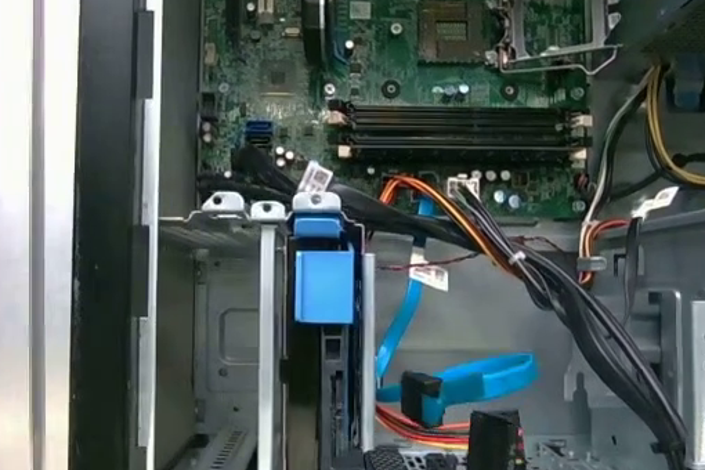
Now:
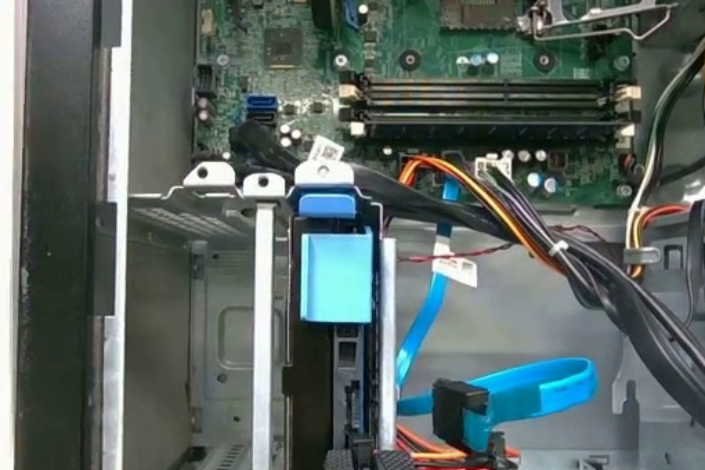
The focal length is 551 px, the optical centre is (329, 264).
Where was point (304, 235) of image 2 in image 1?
[298, 252]
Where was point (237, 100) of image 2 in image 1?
[236, 123]
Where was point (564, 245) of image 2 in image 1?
[522, 255]
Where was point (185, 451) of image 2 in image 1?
[190, 437]
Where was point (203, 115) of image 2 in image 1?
[207, 137]
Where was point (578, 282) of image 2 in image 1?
[533, 287]
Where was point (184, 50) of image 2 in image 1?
[189, 78]
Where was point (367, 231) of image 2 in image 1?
[349, 248]
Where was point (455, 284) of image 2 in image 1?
[429, 288]
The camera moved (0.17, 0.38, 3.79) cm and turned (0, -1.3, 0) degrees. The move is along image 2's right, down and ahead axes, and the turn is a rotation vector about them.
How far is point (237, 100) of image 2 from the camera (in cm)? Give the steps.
In image 1: (236, 123)
Lens distortion: small
Corrected for the turn = (236, 123) rotated by (0, 1.3, 0) degrees = (249, 124)
Parallax in y = 124 - 100 = 24 px
Pixels from centre = 124 - 264 = -140 px
Depth = (focal length * move down - pixels from centre * move ahead) / parallax = (551 * 0.38 - (-140) * 3.79) / 24 = (209.38 - (-530.6)) / 24 = 739.98 / 24 = 30.8 cm
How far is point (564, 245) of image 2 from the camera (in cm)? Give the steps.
In image 1: (522, 255)
Lens distortion: small
Corrected for the turn = (522, 255) rotated by (0, 1.3, 0) degrees = (536, 255)
Parallax in x = 536 - 564 = -28 px
Pixels from centre = 536 - 329 = 207 px
Depth = (focal length * move right - pixels from centre * move ahead) / parallax = (551 * 0.17 - 207 * 3.79) / (-28) = (93.67 - 784.53) / (-28) = -690.86 / (-28) = 24.7 cm
